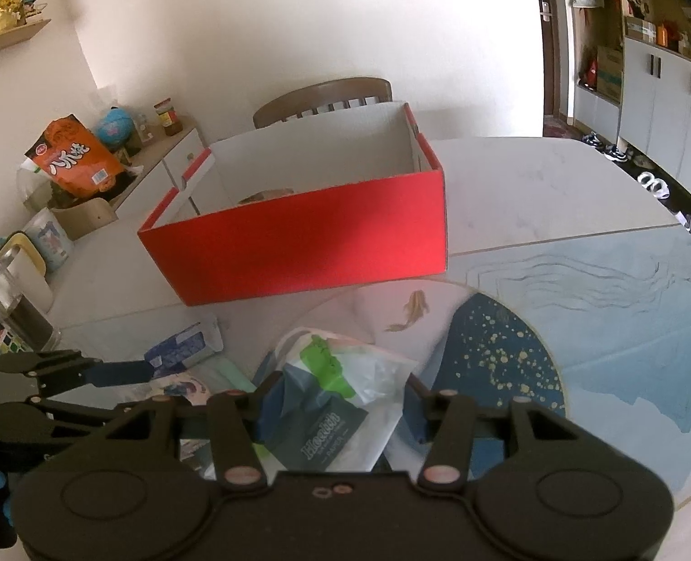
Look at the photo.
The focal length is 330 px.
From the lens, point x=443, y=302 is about 284 mm away.
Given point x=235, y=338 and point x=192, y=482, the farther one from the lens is point x=235, y=338.
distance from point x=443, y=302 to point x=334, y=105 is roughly 970 mm
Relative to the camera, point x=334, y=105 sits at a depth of 1030 mm.
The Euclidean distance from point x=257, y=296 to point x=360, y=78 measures 927 mm.
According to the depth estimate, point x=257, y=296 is 336 mm from the camera.
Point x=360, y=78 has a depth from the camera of 956 mm.
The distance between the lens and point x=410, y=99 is 1049 mm.
